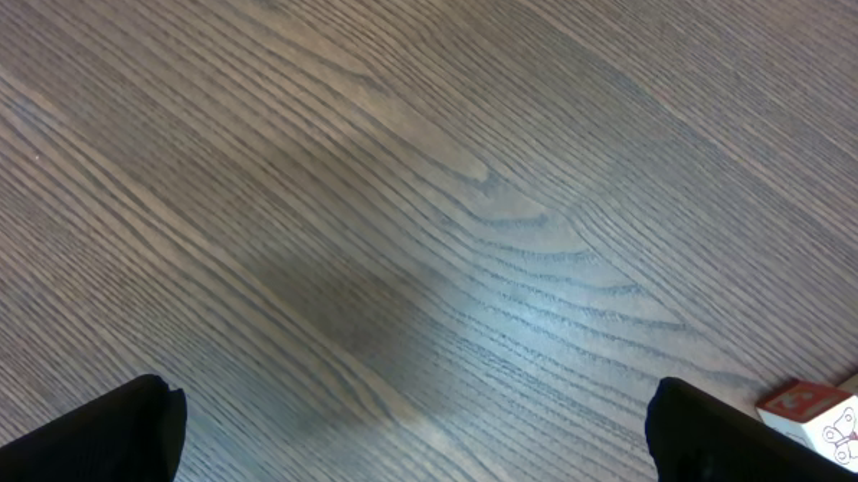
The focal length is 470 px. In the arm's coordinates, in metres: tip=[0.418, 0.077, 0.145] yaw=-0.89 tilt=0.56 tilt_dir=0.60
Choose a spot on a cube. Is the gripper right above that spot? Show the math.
Cube: at (808, 410)
Where the gripper would land: (384, 330)
Offset right in the image ≈ 0.206 m
Offset up in the image ≈ -0.035 m
Image right, in the arm's axes = (cos(yaw), sin(yaw)) = (cos(-0.89), sin(-0.89)) = (0.629, -0.777)
Image up, in the arm's axes = (-sin(yaw), cos(yaw)) = (0.777, 0.629)
Move = offset right × image right + offset up × image up = 0.206 × (0.629, -0.777) + (-0.035) × (0.777, 0.629) = (0.102, -0.182) m
Goal = tip + move = (0.418, 0.077) + (0.102, -0.182) = (0.520, -0.105) m
Length of the move = √(0.102² + (-0.182)²) = 0.209 m
Lined up (within 0.02 m)? 0.209 ≥ 0.02, so no
